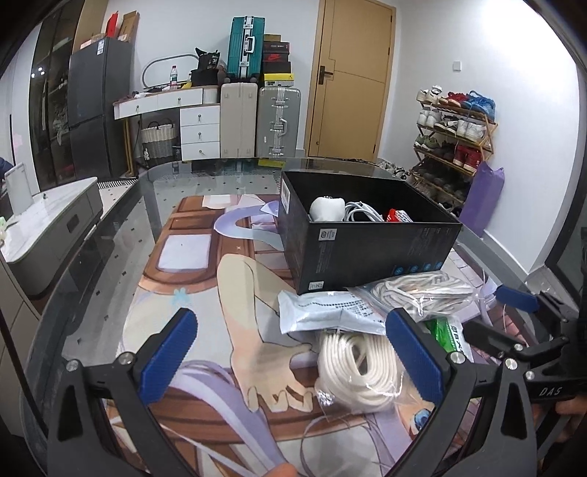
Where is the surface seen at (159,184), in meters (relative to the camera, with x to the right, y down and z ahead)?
(-0.338, -0.152, 0.485)

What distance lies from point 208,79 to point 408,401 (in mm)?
2086

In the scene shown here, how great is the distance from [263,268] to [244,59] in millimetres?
1894

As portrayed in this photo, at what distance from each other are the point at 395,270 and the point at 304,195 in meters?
0.13

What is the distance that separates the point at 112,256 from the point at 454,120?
1927 mm

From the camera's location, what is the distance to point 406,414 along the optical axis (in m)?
0.11

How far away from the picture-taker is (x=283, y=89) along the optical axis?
1.50 m

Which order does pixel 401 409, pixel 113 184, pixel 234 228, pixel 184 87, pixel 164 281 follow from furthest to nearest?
pixel 113 184 → pixel 184 87 → pixel 234 228 → pixel 164 281 → pixel 401 409

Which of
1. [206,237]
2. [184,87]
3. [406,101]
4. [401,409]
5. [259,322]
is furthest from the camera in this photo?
[406,101]

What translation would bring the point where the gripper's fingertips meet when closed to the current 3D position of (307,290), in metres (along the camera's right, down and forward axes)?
(0.013, 0.005, 0.062)

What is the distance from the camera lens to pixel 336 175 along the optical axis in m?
0.26

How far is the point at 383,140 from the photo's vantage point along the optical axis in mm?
2396

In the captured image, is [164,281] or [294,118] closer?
[164,281]

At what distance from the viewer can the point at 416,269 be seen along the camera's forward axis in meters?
0.21

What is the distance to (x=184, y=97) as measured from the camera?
54.08 inches

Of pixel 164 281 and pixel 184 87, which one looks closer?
pixel 164 281

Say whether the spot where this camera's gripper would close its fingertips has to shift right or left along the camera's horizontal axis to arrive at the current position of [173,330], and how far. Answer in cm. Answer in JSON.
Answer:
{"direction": "left", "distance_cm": 5.0}

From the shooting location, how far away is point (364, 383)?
112 millimetres

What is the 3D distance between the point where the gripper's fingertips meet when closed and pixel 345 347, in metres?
0.05

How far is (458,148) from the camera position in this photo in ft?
3.85

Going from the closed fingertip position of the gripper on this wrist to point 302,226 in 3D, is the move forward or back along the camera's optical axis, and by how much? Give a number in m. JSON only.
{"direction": "forward", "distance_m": 0.037}

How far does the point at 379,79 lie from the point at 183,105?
209.6 centimetres

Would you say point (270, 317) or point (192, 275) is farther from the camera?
point (192, 275)

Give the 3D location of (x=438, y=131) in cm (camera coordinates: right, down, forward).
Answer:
(109.5, -84.4, 127.8)

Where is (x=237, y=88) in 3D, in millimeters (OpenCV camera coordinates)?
(-433, -1230, 1436)

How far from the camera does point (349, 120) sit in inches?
87.32

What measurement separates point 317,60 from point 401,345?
8.381 feet
